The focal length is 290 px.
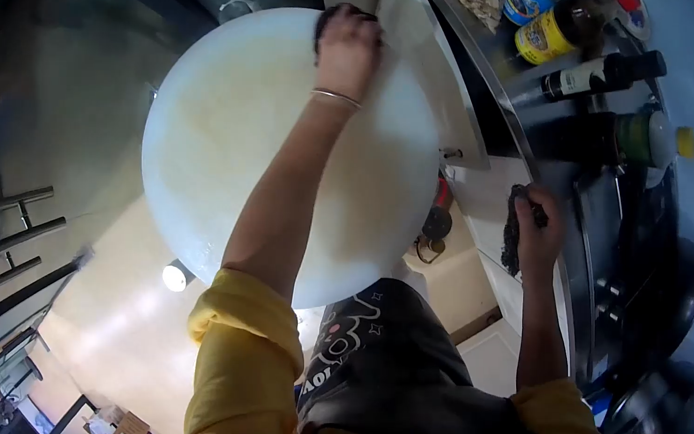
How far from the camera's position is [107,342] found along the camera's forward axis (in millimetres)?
1367

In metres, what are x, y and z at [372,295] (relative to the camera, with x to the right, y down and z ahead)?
(0.063, 0.192, 0.688)

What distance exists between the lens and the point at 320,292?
39.7 centimetres

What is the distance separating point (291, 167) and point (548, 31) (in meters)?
0.369

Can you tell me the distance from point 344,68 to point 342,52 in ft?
0.060

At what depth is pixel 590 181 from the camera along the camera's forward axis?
0.373 meters

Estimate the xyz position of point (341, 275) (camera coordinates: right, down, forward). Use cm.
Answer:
(-0.8, 8.0, 39.3)

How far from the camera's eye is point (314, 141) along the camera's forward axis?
268mm

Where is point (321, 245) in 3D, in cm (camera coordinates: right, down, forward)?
(-3.5, 3.9, 38.6)

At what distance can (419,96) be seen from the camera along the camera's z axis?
346 millimetres

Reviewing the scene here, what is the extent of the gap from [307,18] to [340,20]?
64 millimetres

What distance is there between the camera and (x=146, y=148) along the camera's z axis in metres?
0.335

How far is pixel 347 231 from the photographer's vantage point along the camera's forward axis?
1.248 feet

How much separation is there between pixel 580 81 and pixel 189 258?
2.045 ft

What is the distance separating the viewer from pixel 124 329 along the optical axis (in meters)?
1.306

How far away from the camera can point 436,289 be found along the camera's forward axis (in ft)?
4.104
